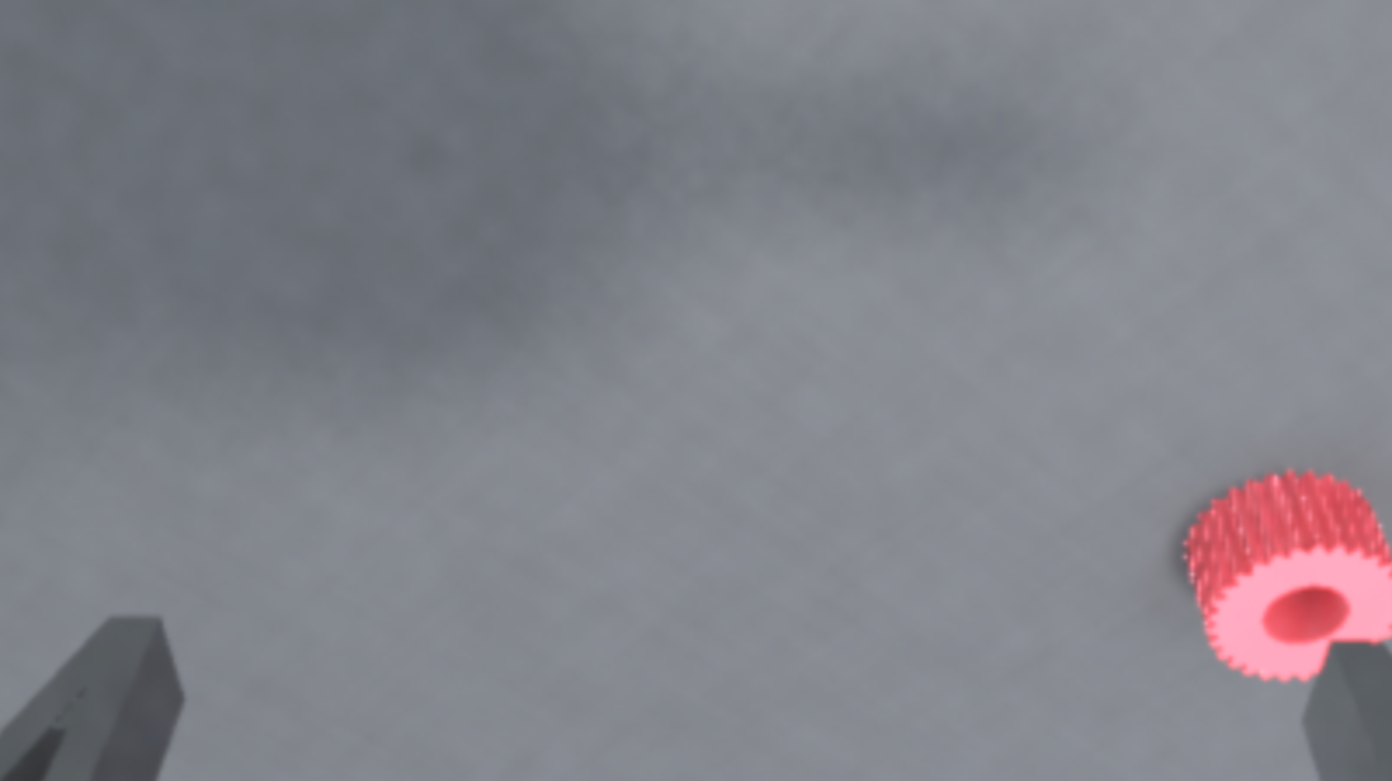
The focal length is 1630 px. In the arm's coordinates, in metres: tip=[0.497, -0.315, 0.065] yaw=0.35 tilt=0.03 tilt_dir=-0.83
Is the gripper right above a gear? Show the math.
Gear: at (1282, 553)
Going straight down, the gripper lands at: (742, 155)
Offset right in the picture ≈ 0.074 m
Offset up in the picture ≈ -0.054 m
Picture right, in the arm's axes = (cos(yaw), sin(yaw)) = (cos(0.35), sin(0.35)) = (0.939, 0.343)
Picture up, in the arm's axes = (-sin(yaw), cos(yaw)) = (-0.343, 0.939)
Move = offset right × picture right + offset up × picture up = 0.074 × (0.939, 0.343) + (-0.054) × (-0.343, 0.939) = (0.088, -0.025) m
Target = tip + move = (0.497, -0.315) + (0.088, -0.025) = (0.585, -0.340) m
Distance to move = √(0.088² + (-0.025)²) = 0.091 m
Lined up (within 0.02 m)? 0.091 ≥ 0.02, so no
